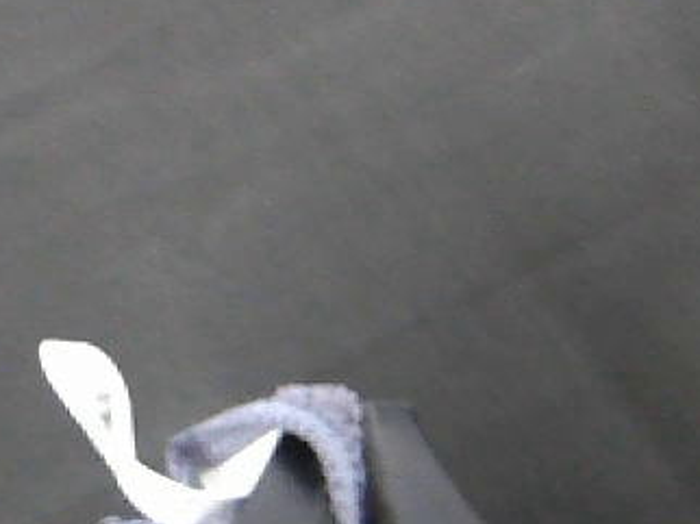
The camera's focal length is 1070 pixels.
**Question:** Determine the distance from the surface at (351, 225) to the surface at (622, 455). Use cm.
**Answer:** Somewhere around 18.9 centimetres.

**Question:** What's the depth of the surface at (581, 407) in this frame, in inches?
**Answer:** It's roughly 18.8 inches from the lens.

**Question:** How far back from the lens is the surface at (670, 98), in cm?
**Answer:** Approximately 57.1 centimetres.

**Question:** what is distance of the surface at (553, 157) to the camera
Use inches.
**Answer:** I'd say 22.3 inches.

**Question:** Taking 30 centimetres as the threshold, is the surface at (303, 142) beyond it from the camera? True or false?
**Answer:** True.

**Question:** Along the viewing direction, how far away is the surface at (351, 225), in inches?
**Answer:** 22.5 inches from the camera.

